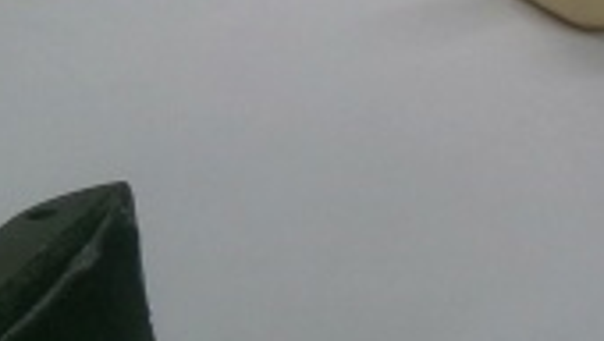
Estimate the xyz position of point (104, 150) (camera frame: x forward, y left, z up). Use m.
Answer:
(0.284, 0.067, 0.007)

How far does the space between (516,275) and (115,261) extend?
0.16 m

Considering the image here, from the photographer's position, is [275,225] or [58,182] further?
[58,182]

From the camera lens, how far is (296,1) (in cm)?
38.8

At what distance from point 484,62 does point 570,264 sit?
13.3 cm

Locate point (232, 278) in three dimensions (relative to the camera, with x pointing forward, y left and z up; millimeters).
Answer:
(229, 19, -31)

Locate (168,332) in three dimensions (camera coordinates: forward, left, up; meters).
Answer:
(0.213, 0.034, -0.043)

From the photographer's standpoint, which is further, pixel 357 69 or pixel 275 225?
pixel 357 69

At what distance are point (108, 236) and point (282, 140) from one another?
0.657ft

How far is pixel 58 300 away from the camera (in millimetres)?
78

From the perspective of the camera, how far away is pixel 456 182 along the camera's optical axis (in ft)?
0.86

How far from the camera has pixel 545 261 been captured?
229 millimetres

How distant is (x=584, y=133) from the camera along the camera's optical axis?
11.26 inches

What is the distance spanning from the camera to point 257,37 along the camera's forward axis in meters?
0.36

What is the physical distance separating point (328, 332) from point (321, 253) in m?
0.03

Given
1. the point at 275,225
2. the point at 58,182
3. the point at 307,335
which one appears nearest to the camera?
the point at 307,335

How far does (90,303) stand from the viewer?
84 mm

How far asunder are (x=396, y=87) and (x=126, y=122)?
0.11m

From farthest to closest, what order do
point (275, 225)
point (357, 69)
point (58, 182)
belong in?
1. point (357, 69)
2. point (58, 182)
3. point (275, 225)

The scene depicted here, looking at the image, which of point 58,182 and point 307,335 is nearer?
point 307,335

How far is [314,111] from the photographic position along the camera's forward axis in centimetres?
30.4

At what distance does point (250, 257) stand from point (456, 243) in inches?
2.47

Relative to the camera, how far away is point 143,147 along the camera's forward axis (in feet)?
0.94
